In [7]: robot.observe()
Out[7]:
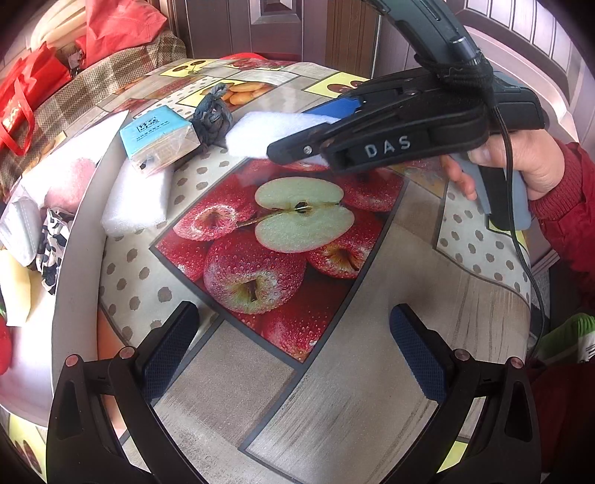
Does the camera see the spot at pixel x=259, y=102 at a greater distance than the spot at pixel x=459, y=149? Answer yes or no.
yes
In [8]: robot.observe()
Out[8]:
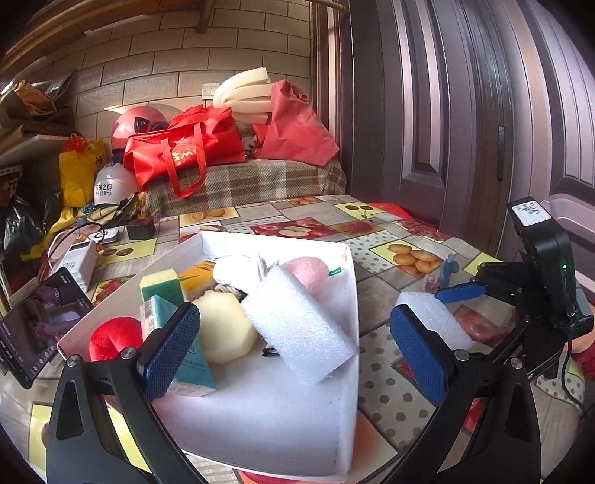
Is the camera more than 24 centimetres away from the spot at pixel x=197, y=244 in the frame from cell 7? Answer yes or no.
no
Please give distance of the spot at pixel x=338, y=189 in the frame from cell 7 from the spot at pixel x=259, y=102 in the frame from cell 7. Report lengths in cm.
approximately 17.3 centimetres
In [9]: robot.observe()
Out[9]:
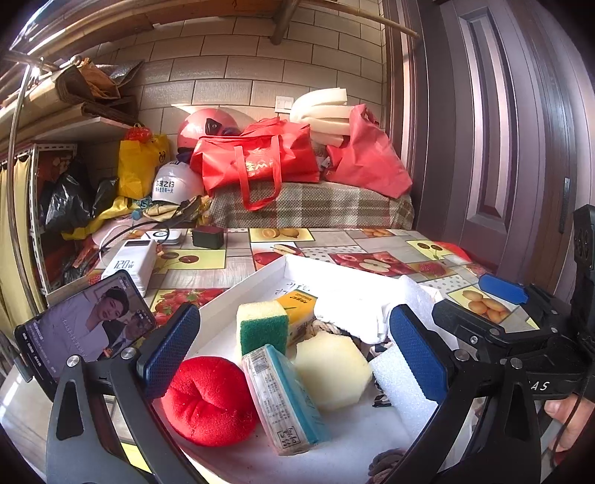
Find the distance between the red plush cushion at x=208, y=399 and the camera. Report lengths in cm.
approximately 10.7 centimetres
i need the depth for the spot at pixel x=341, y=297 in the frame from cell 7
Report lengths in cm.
approximately 11.7 centimetres
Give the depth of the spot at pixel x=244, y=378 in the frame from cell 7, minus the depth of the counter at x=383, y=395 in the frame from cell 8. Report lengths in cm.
-5.5 centimetres
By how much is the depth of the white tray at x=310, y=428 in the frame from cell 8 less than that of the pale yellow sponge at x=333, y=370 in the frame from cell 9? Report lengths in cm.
3.2 centimetres
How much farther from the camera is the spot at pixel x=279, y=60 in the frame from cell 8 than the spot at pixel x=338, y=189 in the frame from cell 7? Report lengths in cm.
74.5 centimetres
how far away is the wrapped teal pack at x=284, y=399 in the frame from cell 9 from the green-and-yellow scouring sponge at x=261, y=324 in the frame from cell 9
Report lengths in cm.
approximately 7.4 centimetres
